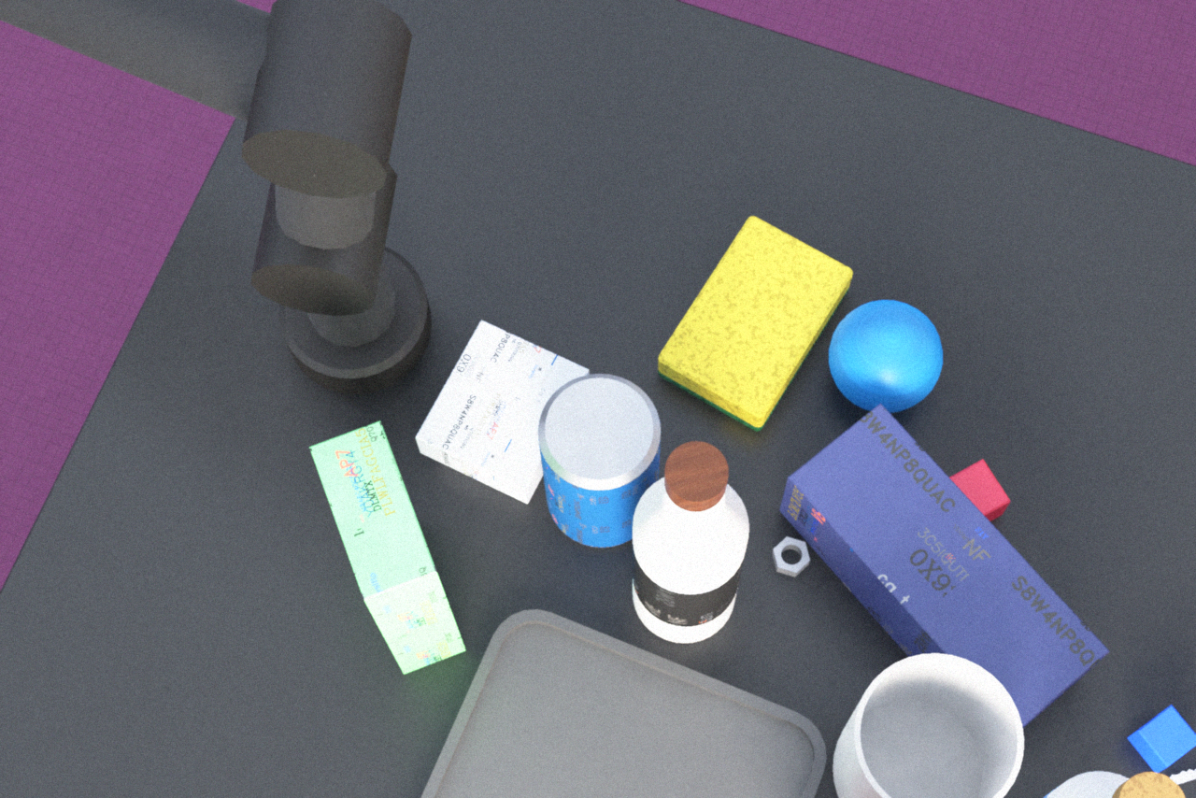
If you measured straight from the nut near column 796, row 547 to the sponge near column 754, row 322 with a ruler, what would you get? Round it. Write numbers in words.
five inches
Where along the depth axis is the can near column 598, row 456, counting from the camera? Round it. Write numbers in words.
forty inches
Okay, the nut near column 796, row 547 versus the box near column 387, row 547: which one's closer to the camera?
the box
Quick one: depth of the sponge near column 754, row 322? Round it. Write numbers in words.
forty-five inches
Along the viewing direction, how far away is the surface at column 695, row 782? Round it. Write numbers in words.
forty-two inches
